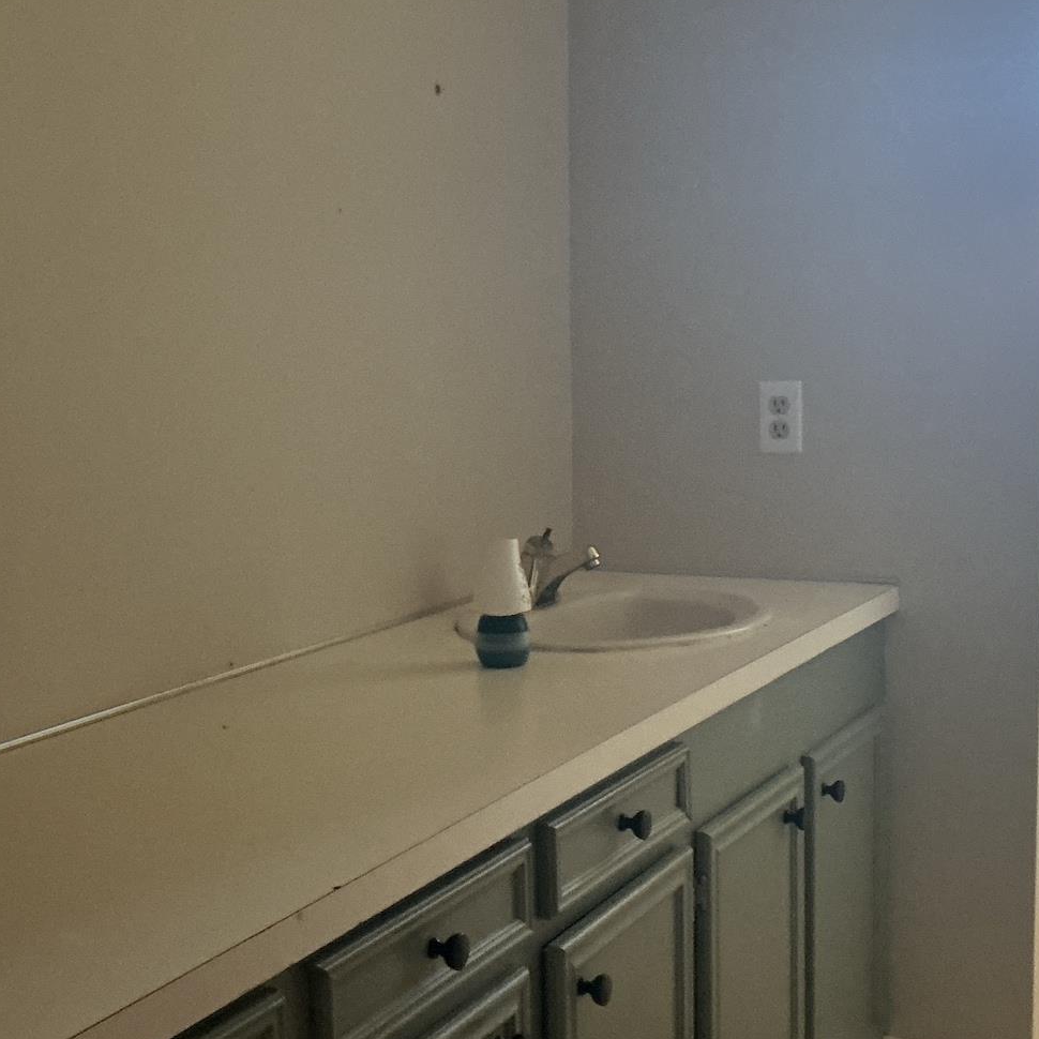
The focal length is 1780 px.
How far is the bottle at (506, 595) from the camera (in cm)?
229.3
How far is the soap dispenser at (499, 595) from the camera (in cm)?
229.3
